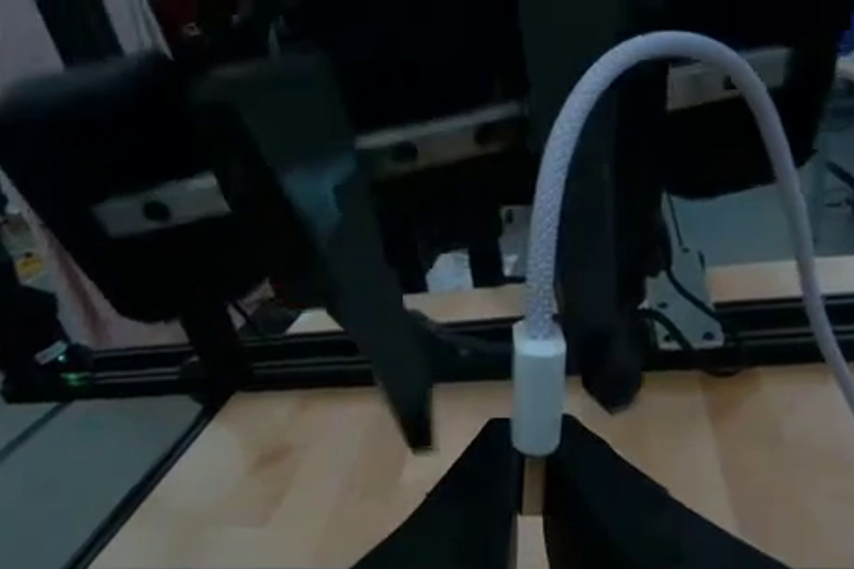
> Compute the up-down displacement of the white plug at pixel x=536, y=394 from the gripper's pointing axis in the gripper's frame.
Up 18 mm
